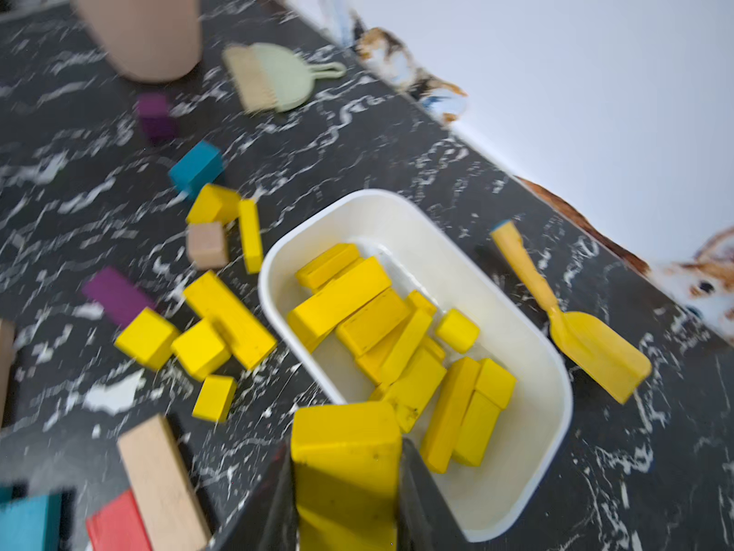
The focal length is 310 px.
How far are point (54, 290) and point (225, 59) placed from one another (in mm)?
336

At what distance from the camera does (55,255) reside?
0.261 m

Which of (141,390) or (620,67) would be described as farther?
(620,67)

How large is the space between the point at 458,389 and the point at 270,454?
0.158 m

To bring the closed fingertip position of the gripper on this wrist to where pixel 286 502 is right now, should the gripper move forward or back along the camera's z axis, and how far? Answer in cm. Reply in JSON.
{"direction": "back", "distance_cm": 1.9}

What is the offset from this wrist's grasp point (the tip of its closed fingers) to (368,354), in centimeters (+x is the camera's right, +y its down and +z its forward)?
(0.5, 1.1, 16.9)

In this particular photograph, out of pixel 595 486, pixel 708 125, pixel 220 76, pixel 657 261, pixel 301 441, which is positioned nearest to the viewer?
pixel 301 441

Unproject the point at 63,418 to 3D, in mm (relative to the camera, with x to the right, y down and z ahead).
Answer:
(-227, 99, 216)

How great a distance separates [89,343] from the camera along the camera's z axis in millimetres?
240

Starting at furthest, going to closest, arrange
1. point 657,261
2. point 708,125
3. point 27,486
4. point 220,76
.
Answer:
point 657,261
point 220,76
point 708,125
point 27,486

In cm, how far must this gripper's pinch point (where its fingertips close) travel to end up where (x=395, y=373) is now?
14.8

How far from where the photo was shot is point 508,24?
0.384 metres

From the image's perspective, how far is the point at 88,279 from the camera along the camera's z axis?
25.9cm

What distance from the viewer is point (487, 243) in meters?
0.379

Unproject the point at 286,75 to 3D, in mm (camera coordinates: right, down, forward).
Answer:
(-110, -250, 413)

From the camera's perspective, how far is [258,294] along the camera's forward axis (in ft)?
0.952

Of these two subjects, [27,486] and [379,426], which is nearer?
[379,426]

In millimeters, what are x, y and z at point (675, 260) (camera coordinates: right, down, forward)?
(389, -17, 412)

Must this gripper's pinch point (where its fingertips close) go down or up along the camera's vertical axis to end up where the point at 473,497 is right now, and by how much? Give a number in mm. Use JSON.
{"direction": "down", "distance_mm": 100}

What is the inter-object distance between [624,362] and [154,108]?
1.784ft

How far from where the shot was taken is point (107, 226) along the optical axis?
283 mm

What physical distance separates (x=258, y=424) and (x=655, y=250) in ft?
1.677

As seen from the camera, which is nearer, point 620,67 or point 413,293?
point 413,293

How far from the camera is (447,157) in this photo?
0.428m

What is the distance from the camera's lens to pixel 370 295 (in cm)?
26.1

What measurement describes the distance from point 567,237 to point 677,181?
11.6 centimetres

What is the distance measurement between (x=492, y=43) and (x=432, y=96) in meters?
0.100
